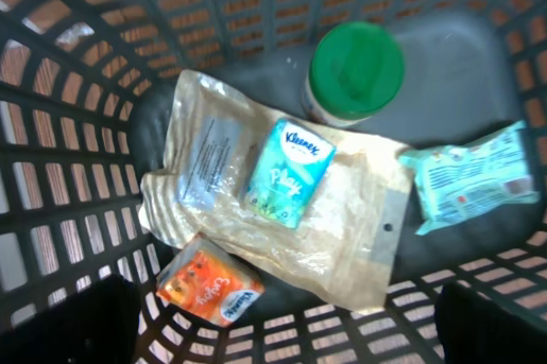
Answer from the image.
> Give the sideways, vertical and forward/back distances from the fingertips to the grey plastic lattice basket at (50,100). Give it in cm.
14.2 cm left, 2.1 cm up and 13.6 cm forward
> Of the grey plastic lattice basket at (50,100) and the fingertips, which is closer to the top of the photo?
the grey plastic lattice basket at (50,100)
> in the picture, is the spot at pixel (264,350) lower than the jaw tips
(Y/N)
Y
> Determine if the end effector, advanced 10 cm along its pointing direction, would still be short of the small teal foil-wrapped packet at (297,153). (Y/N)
Y
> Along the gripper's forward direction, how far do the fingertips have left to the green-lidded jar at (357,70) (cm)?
17.6 cm
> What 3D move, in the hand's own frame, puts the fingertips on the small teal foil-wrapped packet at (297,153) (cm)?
1.1 cm right, 2.9 cm down and 17.1 cm forward
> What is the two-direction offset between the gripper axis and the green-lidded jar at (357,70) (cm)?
5.2 cm right and 3.1 cm up
